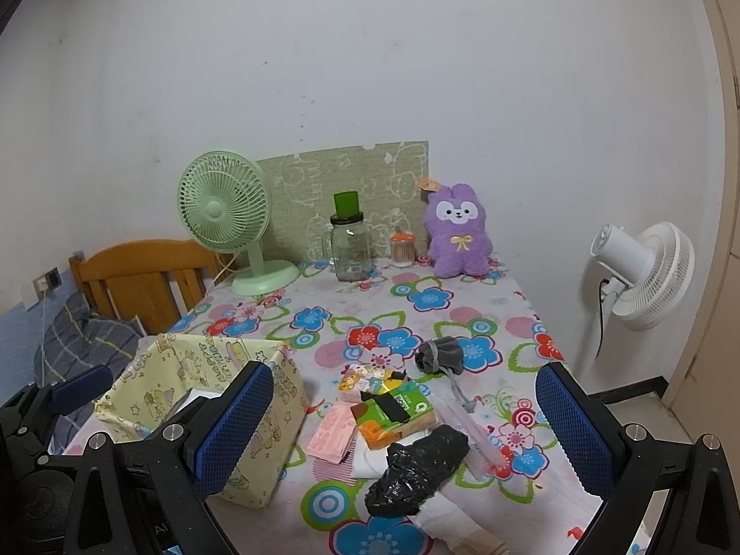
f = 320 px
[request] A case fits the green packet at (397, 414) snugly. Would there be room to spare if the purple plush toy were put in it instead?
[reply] no
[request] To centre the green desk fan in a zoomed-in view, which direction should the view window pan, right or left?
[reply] left
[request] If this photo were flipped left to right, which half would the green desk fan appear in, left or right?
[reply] right
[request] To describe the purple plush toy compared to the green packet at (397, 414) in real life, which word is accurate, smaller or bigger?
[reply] bigger
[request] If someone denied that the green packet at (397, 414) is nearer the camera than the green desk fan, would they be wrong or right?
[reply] wrong
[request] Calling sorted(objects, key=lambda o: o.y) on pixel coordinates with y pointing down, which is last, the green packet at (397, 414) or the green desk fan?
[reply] the green packet
